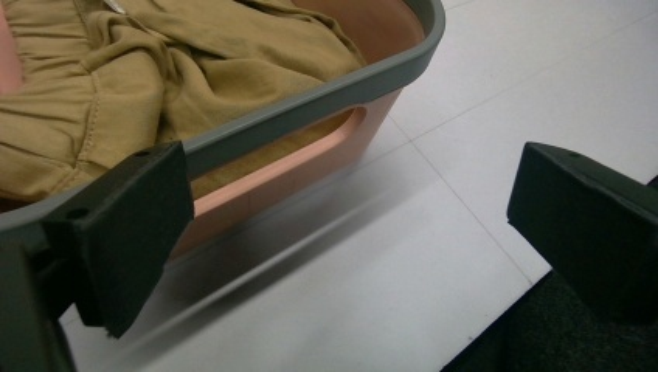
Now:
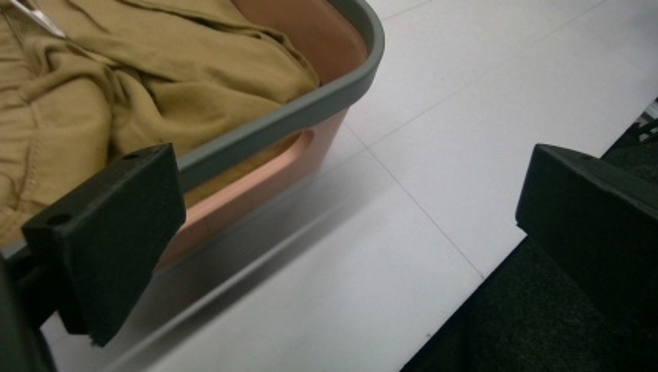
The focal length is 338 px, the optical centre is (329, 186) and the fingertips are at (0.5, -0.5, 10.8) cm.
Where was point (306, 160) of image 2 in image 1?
[351, 145]
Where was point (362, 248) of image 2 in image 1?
[402, 242]
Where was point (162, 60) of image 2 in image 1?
[216, 36]
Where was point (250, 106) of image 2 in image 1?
[299, 84]
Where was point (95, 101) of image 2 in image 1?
[150, 72]
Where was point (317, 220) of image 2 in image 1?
[356, 210]
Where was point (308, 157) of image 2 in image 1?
[353, 141]
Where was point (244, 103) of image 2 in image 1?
[294, 80]
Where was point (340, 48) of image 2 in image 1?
[393, 32]
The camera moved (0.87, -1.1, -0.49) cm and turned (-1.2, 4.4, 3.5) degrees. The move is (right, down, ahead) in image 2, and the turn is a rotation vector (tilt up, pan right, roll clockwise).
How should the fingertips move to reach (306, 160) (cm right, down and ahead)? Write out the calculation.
Match in image 1: (351, 145)
Lens distortion: small
Without the rotation = (351, 145) rotated by (1.2, -4.4, -3.5) degrees = (322, 137)
Parallax in y = 137 - 160 = -23 px
Pixels from centre = 137 - 186 = -49 px
Depth = (focal length * move down - pixels from centre * move ahead) / parallax = (338 * (-1.1) - (-49) * (-0.49)) / (-23) = (-371.8 - 24.01) / (-23) = -395.81 / (-23) = 17.2 cm
Right of the camera = (x - centre x) * depth / focal length = (306 - 329) * 17.2 / 338 = -1.2 cm
Down from the camera = (y - centre y) * depth / focal length = (160 - 186) * 17.2 / 338 = -1.3 cm
Offset = (right, down, depth) - fingertips = (-1.2, -1.3, 17.2) - (0.5, -0.5, 10.8) = (-1.7, -0.8, 6.4) cm
Between the fingers? no
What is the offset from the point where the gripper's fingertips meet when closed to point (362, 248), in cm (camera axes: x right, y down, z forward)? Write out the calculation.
Match in image 1: (402, 242)
Lens distortion: small
Without the rotation = (402, 242) rotated by (1.2, -4.4, -3.5) degrees = (378, 230)
Parallax in y = 230 - 248 = -18 px
Pixels from centre = 230 - 186 = 44 px
Depth = (focal length * move down - pixels from centre * move ahead) / parallax = (338 * (-1.1) - 44 * (-0.49)) / (-18) = (-371.8 - (-21.56)) / (-18) = -350.24 / (-18) = 19.5 cm
Right of the camera = (x - centre x) * depth / focal length = (362 - 329) * 19.5 / 338 = 1.9 cm
Down from the camera = (y - centre y) * depth / focal length = (248 - 186) * 19.5 / 338 = 3.6 cm
Offset = (right, down, depth) - fingertips = (1.9, 3.6, 19.5) - (0.5, -0.5, 10.8) = (1.4, 4.1, 8.7) cm
Between the fingers? no
